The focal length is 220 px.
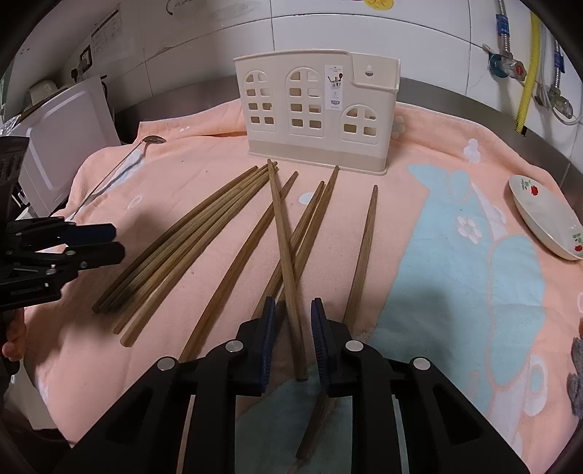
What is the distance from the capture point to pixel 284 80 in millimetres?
196

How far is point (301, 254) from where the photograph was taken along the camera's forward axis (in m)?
0.164

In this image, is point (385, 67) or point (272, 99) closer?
point (385, 67)

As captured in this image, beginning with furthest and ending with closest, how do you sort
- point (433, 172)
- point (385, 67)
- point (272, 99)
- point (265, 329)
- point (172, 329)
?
1. point (433, 172)
2. point (272, 99)
3. point (385, 67)
4. point (172, 329)
5. point (265, 329)

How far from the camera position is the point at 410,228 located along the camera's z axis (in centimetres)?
18.0

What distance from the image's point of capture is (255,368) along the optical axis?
0.069 meters

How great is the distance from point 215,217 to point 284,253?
83 mm

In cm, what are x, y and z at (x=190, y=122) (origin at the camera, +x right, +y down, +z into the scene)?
(-20.9, -26.1, 38.0)

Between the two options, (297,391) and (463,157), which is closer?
(297,391)

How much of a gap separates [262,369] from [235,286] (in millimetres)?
89

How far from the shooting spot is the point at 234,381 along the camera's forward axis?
0.205 ft

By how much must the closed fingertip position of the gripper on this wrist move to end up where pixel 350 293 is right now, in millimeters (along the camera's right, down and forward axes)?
(38, -7, 12)

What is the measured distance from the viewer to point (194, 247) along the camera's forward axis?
178 millimetres

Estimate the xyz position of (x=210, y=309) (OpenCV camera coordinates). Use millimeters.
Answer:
(-53, 40, 138)

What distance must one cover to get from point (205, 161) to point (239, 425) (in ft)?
1.034

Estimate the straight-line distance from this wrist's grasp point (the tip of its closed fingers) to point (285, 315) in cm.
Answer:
0.9

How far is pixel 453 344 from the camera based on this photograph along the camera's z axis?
107 mm

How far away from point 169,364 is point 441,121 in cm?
40.8

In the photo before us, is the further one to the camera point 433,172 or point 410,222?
point 433,172

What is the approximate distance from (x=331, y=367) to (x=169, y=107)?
543mm

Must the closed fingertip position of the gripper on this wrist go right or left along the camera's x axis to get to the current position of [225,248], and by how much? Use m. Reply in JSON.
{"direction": "left", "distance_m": 0.054}

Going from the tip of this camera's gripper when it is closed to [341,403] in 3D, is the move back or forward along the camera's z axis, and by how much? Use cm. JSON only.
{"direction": "back", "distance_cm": 3.3}

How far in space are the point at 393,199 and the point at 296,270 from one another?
0.132 m

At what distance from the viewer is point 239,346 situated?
7.5 cm

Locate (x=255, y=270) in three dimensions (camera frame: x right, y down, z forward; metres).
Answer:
(-0.026, 0.016, 0.160)

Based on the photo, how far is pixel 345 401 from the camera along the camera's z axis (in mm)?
97

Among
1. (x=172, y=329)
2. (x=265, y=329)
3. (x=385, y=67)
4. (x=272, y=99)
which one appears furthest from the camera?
(x=272, y=99)
